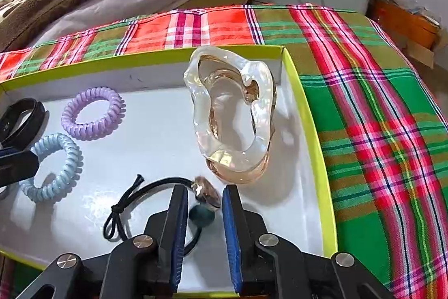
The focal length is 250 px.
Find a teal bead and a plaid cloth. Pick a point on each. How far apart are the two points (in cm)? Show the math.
Teal bead: pixel (201, 216), depth: about 12.4 cm
Plaid cloth: pixel (390, 148), depth: about 13.8 cm
Gap in the image plane: about 13.6 cm
Depth gap = 13.8 - 12.4 = 1.4 cm
Straight-line distance = sqrt(gap in the image plane^2 + depth gap^2) = sqrt(13.6^2 + 1.4^2) = 13.7 cm
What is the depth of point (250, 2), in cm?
77.6
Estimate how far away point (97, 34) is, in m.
0.267
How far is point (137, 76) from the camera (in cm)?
18.9
